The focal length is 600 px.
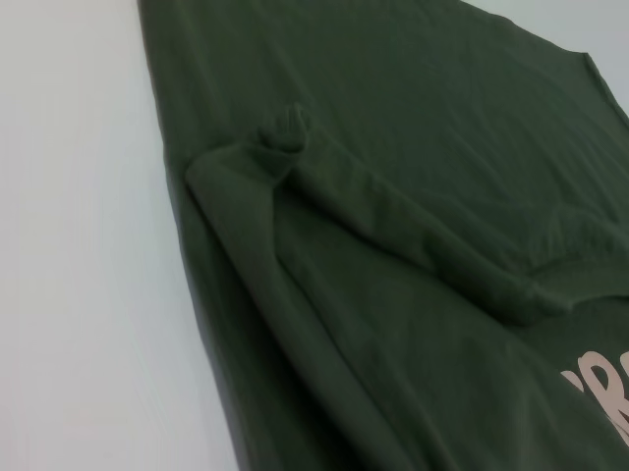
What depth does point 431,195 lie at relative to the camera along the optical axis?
33.1cm

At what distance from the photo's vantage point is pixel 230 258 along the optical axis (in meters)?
0.231

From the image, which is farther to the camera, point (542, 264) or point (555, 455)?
point (542, 264)

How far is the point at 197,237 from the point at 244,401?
0.066 metres

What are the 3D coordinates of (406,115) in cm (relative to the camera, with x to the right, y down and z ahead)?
(6.1, -7.7, 37.0)

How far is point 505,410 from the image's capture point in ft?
0.853

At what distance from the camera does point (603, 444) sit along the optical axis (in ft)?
0.931

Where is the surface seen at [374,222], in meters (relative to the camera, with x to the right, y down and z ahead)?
(0.033, -0.008, 0.290)

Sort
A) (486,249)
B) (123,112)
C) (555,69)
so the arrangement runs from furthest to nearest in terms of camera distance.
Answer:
1. (555,69)
2. (486,249)
3. (123,112)

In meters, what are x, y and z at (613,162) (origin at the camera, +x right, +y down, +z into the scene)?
(0.256, -0.065, 0.506)

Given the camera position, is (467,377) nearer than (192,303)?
No

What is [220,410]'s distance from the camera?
7.68 inches

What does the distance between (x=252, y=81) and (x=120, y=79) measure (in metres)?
0.071

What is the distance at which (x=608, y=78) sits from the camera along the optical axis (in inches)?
25.23

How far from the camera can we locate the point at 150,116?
0.834ft

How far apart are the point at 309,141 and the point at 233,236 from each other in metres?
0.082

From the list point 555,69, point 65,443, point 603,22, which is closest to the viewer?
point 65,443

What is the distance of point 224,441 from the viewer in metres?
0.190

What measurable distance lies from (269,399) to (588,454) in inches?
6.34

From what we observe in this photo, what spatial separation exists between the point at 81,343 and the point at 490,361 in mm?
179

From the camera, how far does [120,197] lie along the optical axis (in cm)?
22.2

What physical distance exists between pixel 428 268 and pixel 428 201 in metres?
0.047

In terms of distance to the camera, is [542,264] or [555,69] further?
[555,69]
